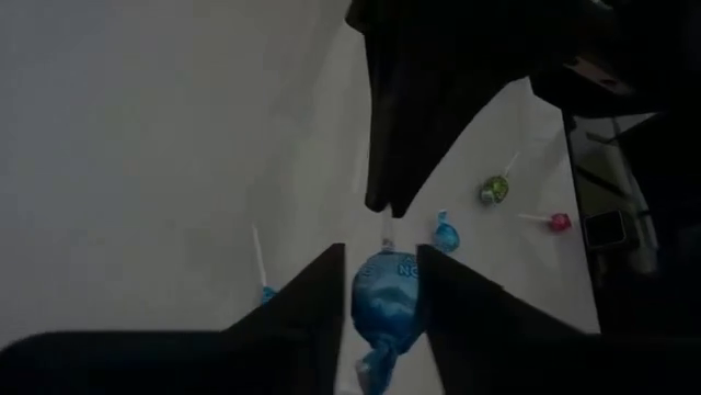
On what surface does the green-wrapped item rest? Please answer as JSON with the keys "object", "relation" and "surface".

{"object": "green-wrapped lollipop", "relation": "on", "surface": "pale tabletop"}

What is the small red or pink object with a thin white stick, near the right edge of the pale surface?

It is a wrapped lollipop.

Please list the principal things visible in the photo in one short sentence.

The photo shows several wrapped lollipops, a pale tabletop and dark gripper parts.

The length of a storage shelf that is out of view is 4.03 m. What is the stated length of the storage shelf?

4.03 m

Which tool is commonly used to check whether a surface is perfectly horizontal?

A spirit level

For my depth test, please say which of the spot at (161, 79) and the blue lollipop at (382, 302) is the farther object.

The spot at (161, 79)

